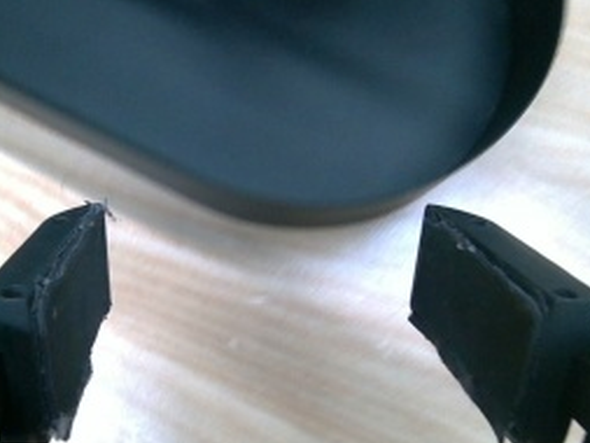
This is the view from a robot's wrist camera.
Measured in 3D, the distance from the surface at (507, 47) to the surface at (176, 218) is 5.1in.
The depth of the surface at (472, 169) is 7.0in.
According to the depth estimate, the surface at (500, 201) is 6.9in from the camera.
